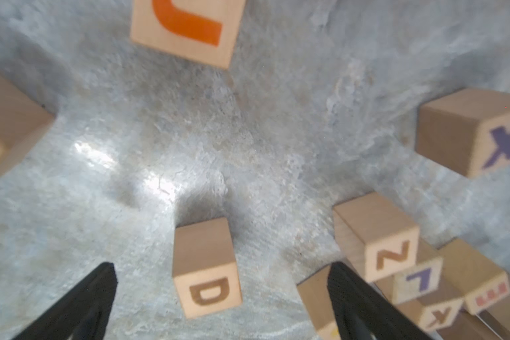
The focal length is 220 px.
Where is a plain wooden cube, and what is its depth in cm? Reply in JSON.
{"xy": [477, 127], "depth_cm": 9.6}
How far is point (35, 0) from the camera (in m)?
0.079
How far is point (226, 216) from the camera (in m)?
0.130
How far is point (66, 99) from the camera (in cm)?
9.3
